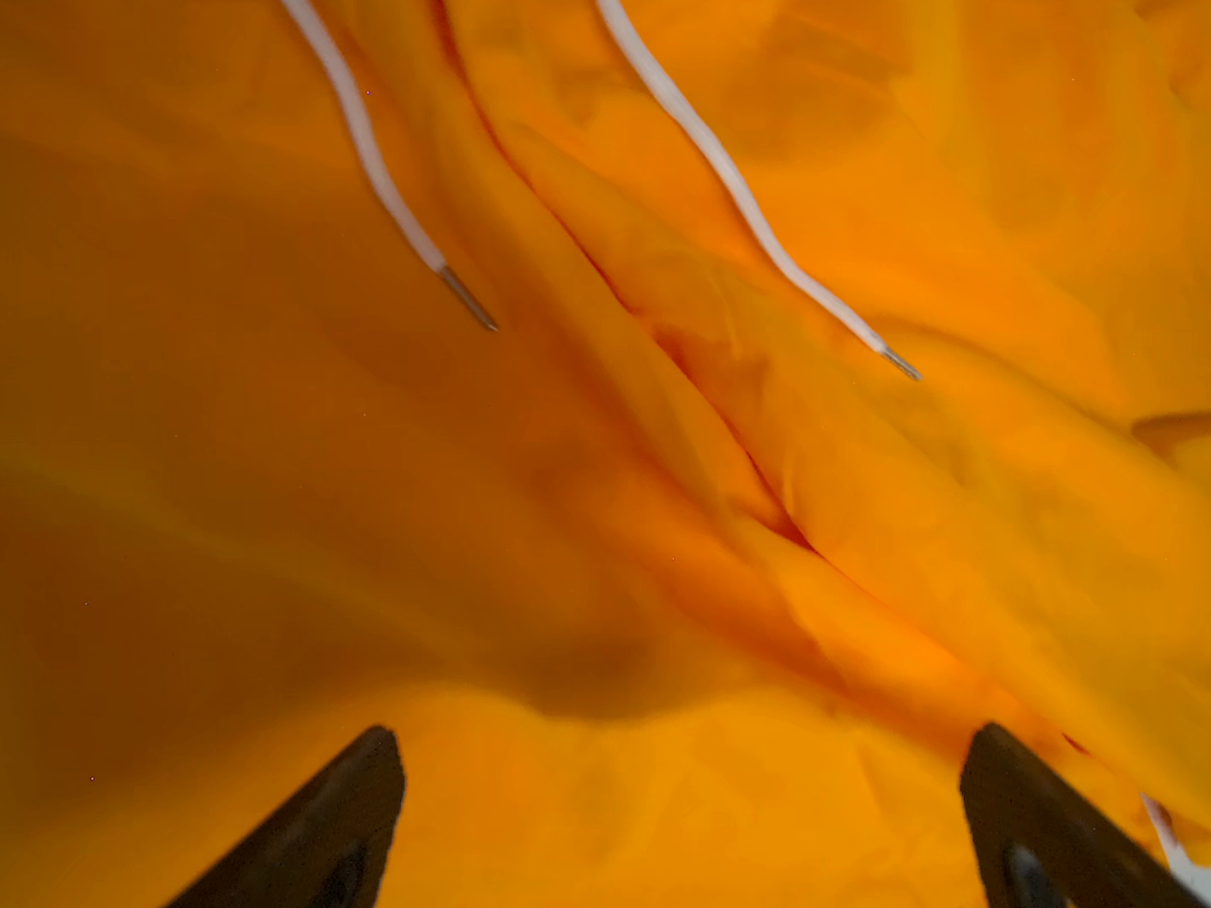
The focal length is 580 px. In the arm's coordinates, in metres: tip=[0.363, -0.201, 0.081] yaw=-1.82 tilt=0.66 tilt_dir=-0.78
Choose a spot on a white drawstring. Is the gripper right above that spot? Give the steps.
White drawstring: at (700, 138)
Spot straight below the gripper: (580, 645)
Offset right in the image ≈ 0.031 m
Offset up in the image ≈ 0.134 m
Image right, in the arm's axes = (cos(yaw), sin(yaw)) = (cos(-1.82), sin(-1.82)) = (-0.247, -0.969)
Image up, in the arm's axes = (-sin(yaw), cos(yaw)) = (0.969, -0.247)
Move = offset right × image right + offset up × image up = 0.031 × (-0.247, -0.969) + 0.134 × (0.969, -0.247) = (0.122, -0.063) m
New position = tip + move = (0.363, -0.201) + (0.122, -0.063) = (0.485, -0.264) m
Distance to move = √(0.122² + (-0.063)²) = 0.137 m
Lined up (within 0.02 m)? 0.137 ≥ 0.02, so no
